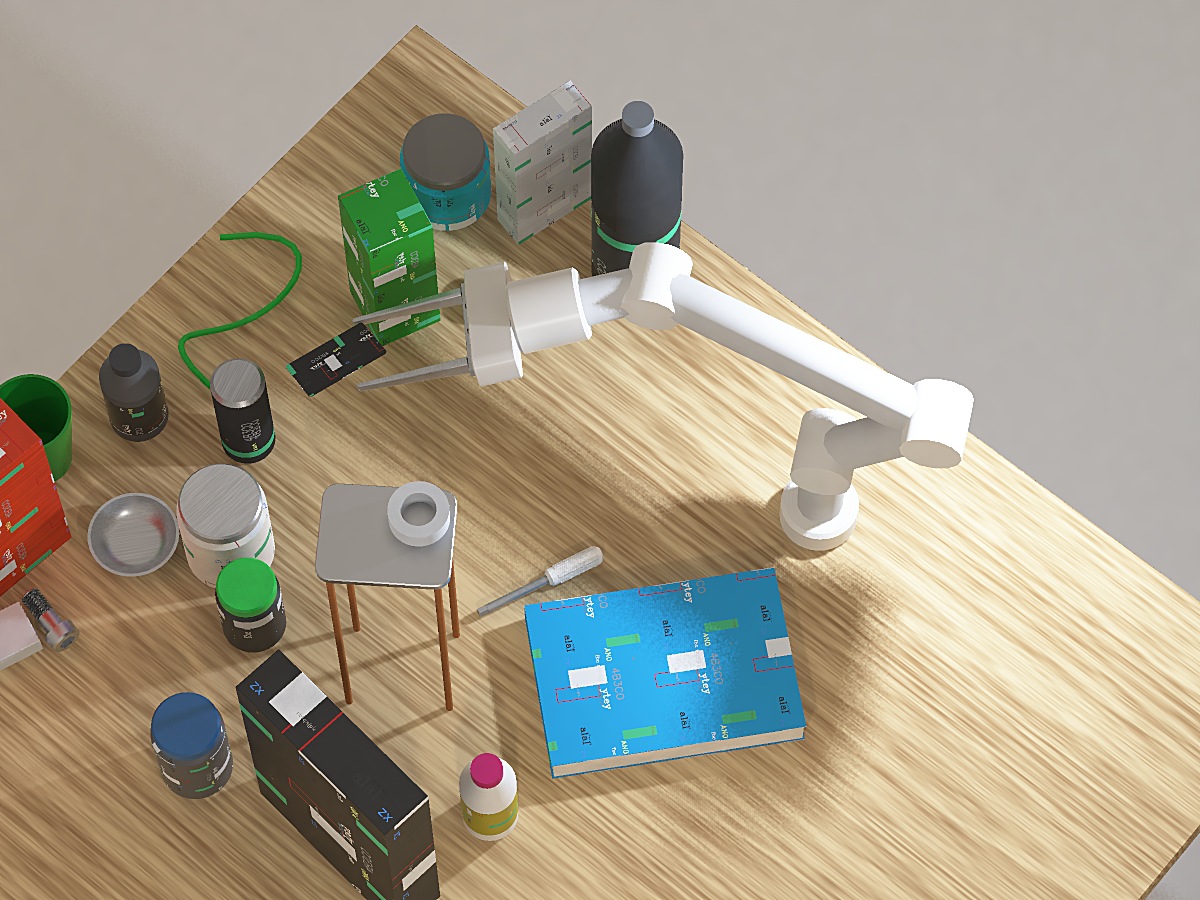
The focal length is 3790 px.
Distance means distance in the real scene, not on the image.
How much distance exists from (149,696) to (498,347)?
479 mm

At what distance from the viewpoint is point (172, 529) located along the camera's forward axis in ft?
12.051

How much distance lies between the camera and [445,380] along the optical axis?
148.01 inches

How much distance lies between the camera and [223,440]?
369.2 cm

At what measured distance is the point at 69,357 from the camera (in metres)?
4.693

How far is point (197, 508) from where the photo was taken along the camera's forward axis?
3567 millimetres

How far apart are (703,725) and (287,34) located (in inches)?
64.00

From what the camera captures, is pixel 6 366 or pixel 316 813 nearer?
pixel 316 813

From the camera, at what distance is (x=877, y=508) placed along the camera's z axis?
12.138ft

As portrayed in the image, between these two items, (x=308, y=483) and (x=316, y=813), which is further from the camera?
(x=308, y=483)

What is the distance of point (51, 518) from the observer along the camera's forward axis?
3621 millimetres

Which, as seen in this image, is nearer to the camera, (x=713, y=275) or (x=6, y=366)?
(x=713, y=275)

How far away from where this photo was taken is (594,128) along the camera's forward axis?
4832 mm

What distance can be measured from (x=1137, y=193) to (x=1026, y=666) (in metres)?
1.307

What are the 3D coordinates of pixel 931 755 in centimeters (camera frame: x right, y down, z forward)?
(31.4, 29.0, 359.0)

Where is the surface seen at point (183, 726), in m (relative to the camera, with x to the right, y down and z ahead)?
(-0.383, 0.254, 3.481)

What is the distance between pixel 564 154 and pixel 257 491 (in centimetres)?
46.4
